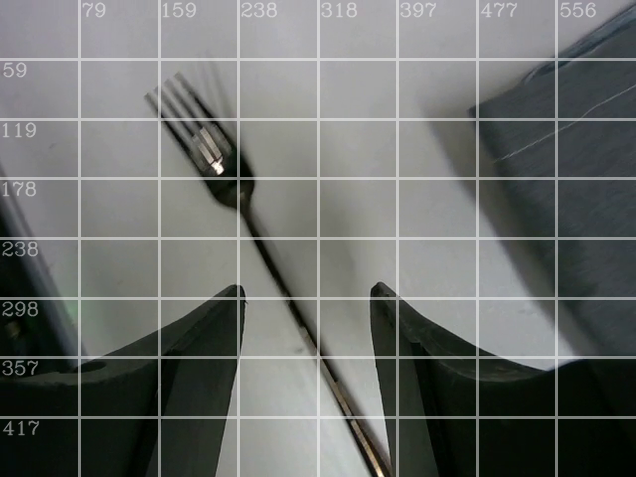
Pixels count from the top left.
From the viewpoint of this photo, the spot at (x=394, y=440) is 0.10 m away.
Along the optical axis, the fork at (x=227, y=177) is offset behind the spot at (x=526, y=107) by 0.05 m.
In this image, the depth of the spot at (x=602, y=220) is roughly 0.14 m.
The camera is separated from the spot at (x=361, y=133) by 0.16 m.
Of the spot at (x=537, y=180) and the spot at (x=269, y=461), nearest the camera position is the spot at (x=537, y=180).
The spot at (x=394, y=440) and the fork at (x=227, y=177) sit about 0.13 m from each other.
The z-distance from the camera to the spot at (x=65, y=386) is 0.05 m.
